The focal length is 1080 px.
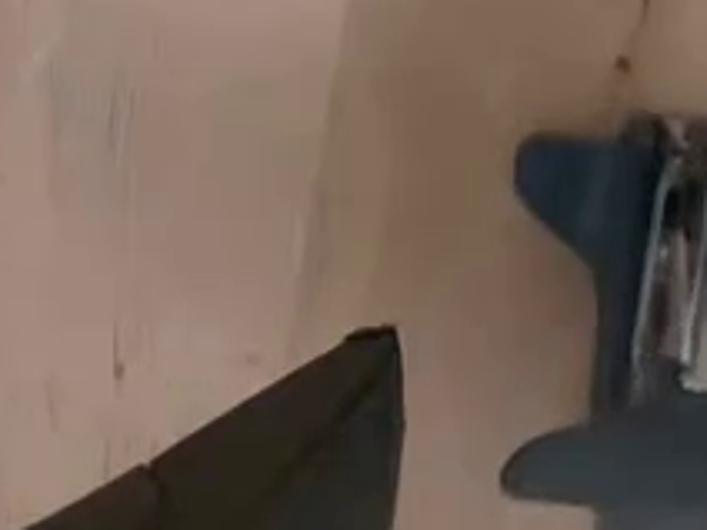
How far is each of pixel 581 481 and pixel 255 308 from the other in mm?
47

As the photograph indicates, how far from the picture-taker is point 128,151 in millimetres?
140

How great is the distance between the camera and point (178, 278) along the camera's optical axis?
0.145 metres

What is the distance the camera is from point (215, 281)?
144 mm

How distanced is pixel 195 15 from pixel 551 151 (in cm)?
4.6

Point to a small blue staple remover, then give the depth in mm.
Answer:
(675, 355), 131 mm

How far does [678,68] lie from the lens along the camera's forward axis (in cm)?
12.9

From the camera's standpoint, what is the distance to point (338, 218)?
14.1 centimetres

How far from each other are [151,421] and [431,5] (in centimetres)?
6.6

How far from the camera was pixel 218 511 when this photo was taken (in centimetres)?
7.1

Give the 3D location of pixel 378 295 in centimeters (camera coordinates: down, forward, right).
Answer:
(0.4, 14.3, 0.4)

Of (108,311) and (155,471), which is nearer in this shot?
(155,471)

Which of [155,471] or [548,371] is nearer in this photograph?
[155,471]

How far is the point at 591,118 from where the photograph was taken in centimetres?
13.2

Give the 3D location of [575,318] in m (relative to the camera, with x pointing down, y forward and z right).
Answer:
(0.007, 0.141, 0.029)

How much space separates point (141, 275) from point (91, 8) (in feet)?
0.110

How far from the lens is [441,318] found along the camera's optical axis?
0.143 metres
